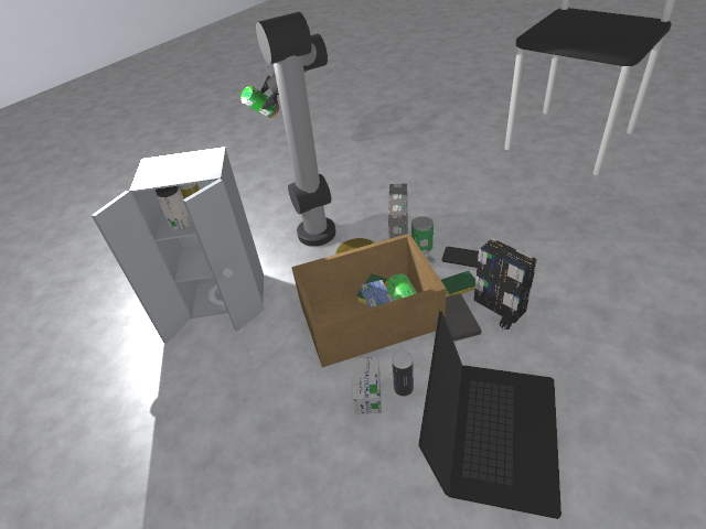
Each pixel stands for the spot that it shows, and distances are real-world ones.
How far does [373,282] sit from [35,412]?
1022 mm

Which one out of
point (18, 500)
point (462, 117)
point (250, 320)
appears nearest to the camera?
point (18, 500)

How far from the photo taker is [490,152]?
7.092 ft

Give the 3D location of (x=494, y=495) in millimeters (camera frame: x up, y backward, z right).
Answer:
(-515, -1112, 316)

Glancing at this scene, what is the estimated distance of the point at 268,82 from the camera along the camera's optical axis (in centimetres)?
182.7

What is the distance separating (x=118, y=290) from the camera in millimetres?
1741

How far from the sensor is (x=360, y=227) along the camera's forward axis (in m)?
1.869

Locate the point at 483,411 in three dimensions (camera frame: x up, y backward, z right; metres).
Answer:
(-0.372, -1.261, 0.330)

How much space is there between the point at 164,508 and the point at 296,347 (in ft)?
1.729

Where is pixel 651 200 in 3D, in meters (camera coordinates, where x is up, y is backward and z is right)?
(0.236, -1.826, 1.092)

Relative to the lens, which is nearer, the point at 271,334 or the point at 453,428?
the point at 453,428

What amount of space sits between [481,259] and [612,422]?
524mm

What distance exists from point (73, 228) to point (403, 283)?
4.626 ft

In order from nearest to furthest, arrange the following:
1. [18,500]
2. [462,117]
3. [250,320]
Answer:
[18,500], [250,320], [462,117]

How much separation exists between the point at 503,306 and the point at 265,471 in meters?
0.798

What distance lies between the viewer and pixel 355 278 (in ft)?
5.208

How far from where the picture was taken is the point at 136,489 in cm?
121.1

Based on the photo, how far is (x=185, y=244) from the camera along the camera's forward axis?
1601 mm

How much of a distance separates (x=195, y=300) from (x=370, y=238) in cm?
64.3

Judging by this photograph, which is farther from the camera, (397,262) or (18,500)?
(397,262)

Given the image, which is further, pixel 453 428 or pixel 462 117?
pixel 462 117

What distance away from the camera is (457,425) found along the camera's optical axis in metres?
1.241

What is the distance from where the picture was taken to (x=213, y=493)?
3.896 feet
